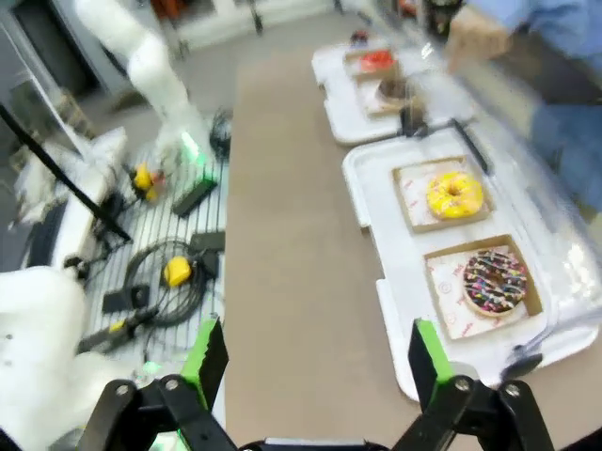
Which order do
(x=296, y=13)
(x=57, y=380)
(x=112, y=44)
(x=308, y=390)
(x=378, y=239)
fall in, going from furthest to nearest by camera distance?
(x=296, y=13), (x=112, y=44), (x=378, y=239), (x=308, y=390), (x=57, y=380)

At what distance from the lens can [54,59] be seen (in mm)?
3456

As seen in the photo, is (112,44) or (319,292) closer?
(319,292)

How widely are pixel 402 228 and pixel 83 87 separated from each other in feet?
18.105

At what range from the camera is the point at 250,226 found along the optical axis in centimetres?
61.1

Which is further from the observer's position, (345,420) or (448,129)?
(448,129)

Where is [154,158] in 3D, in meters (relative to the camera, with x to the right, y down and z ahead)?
(-0.512, -0.254, 1.063)

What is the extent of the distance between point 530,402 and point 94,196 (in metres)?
1.152

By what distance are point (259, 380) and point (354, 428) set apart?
148 millimetres

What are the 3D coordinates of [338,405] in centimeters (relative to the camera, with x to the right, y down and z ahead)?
(4.2, 22.3, 40.3)

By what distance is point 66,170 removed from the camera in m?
1.111

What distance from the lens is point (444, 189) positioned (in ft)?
1.695

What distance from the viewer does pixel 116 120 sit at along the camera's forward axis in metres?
3.093

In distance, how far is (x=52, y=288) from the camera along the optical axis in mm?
324

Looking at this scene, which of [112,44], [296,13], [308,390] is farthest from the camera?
[296,13]

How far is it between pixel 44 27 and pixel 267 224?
17.068 feet

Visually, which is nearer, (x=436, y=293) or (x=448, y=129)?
(x=436, y=293)

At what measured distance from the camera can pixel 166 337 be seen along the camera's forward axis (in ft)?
2.234

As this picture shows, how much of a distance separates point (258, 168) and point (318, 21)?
367.8 cm

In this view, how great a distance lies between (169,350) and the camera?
0.660 meters

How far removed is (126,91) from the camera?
11.753ft

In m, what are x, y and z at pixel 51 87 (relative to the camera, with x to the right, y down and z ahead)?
(-3.462, -1.978, 3.412)

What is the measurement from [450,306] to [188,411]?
42.9 centimetres
